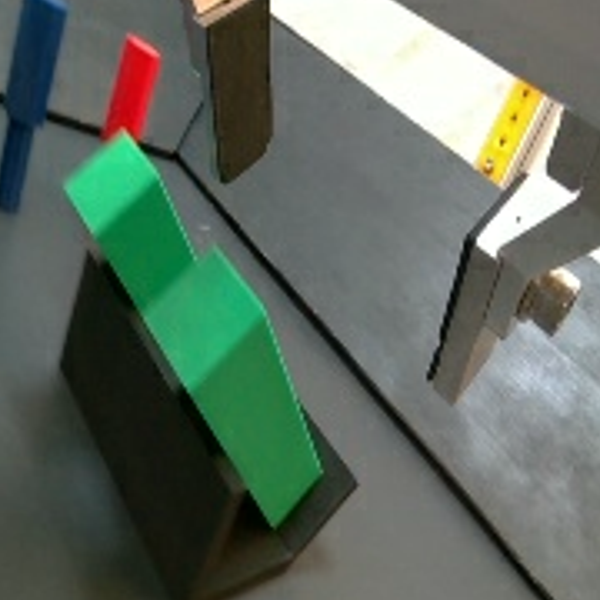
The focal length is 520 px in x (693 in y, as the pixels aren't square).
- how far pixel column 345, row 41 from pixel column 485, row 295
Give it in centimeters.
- 62.7 centimeters.
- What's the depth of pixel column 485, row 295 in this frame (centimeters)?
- 10.5 centimeters.
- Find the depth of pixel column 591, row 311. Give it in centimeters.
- 41.1 centimeters.
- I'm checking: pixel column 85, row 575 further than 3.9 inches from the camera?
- Yes.
